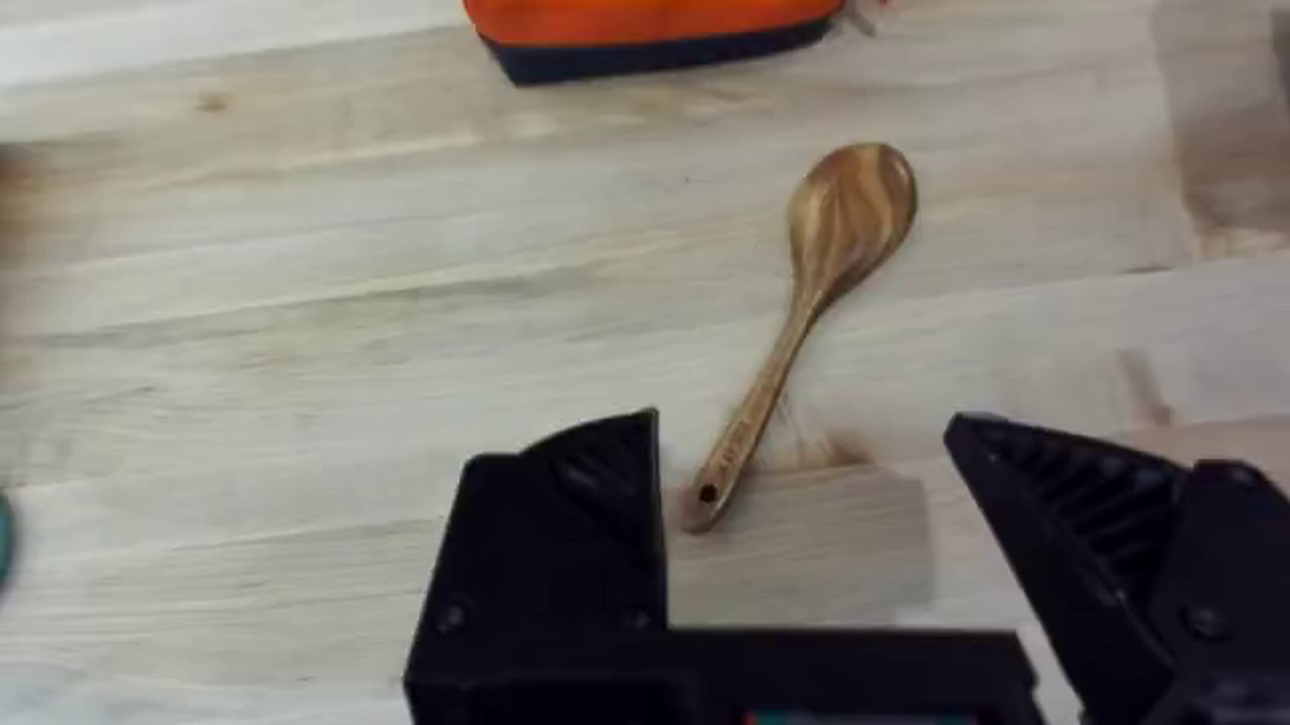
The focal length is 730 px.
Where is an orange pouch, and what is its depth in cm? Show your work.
Position in the image: (557, 39)
Endpoints: (486, 42), (813, 42)
Apparent size = 813 - 486 = 327 px
Real size: about 20.4 cm
Depth = focal length * real size / apparent size = 730 * 20.4 / 327 = 45.5 cm
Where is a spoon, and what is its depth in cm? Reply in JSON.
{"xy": [853, 208], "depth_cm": 41.7}
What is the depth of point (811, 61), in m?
0.465
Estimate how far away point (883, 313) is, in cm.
42.0
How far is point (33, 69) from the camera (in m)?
0.499
